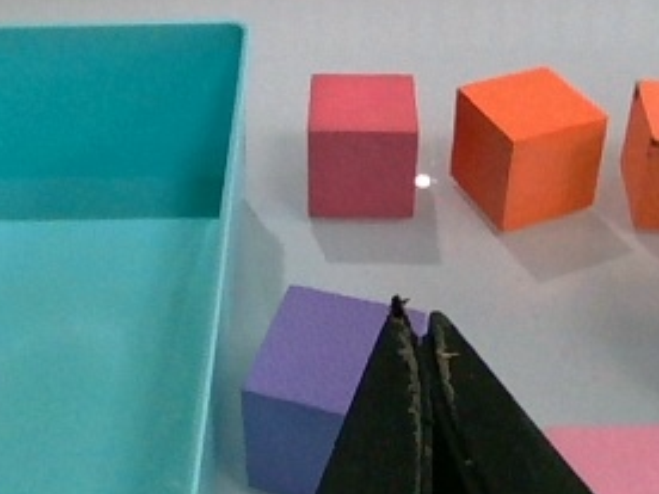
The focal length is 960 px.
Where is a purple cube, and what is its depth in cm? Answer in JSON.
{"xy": [323, 385], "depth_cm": 34.6}
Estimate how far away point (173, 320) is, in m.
0.465
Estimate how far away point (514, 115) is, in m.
0.501
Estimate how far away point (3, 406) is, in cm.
42.1
